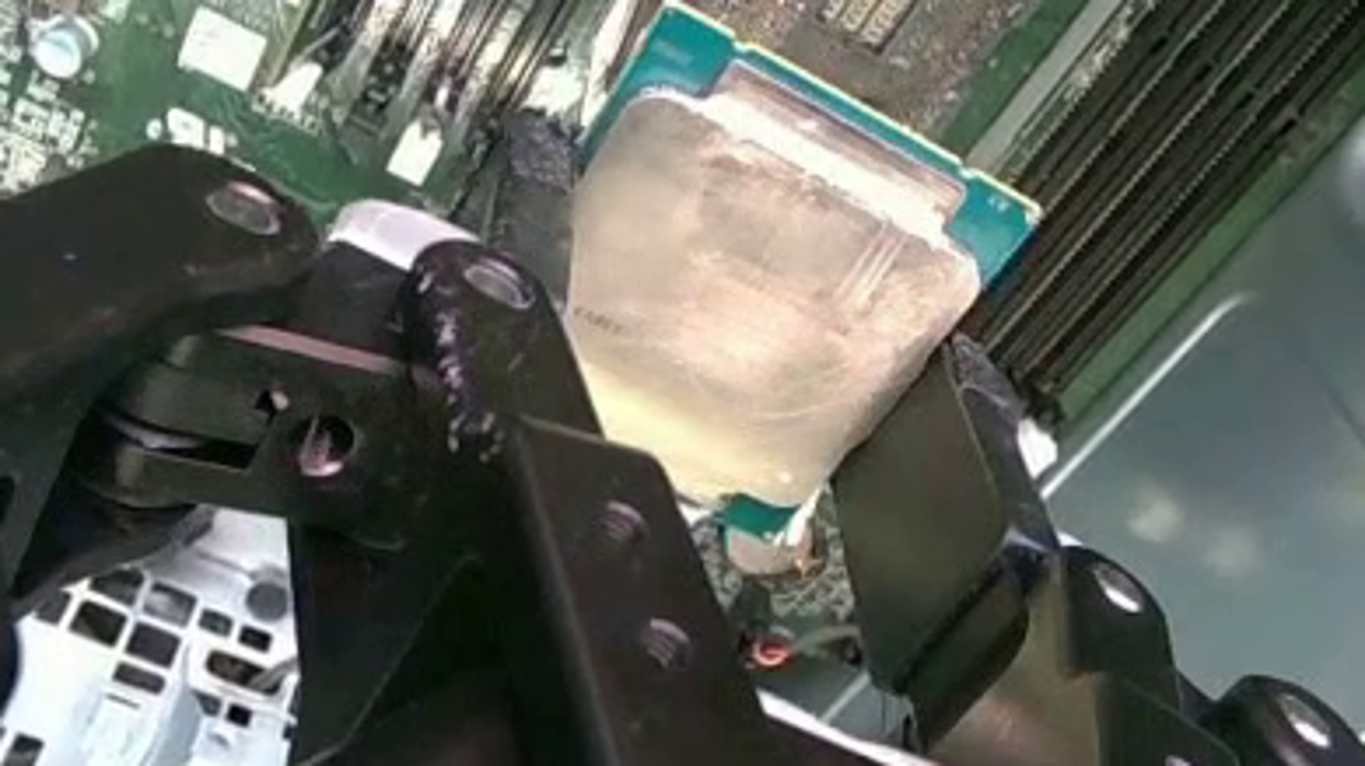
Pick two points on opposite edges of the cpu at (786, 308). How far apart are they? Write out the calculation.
Actual size ≈ 4.2 cm
Opposite edges: (579, 184), (909, 382)
Apparent size = √((909 − 579)² + (382 − 184)²) = 385 px
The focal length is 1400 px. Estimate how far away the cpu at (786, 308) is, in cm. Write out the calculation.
Distance from the camera = focal length × actual size ÷ apparent size = 1400 × 4.2 ÷ 385 = 15.3 cm
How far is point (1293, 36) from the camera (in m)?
0.241
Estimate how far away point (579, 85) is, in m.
0.250
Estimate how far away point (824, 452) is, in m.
0.155
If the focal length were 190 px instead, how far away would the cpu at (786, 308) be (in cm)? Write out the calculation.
Distance from the camera = focal length × actual size ÷ apparent size = 190 × 4.2 ÷ 385 = 2.1 cm
